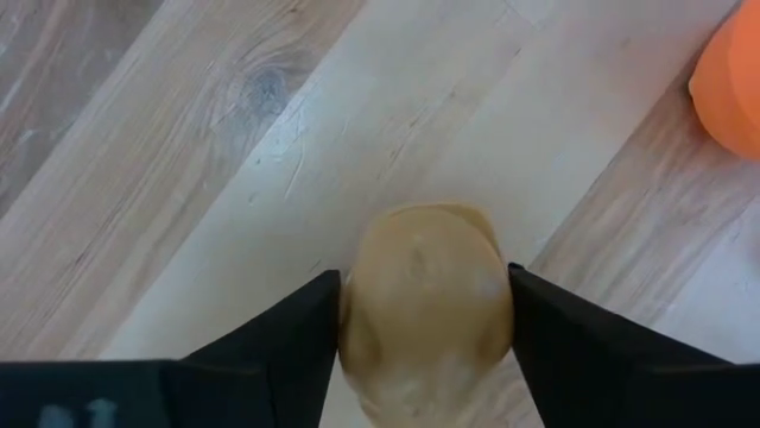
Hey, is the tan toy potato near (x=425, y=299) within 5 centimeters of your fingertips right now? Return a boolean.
True
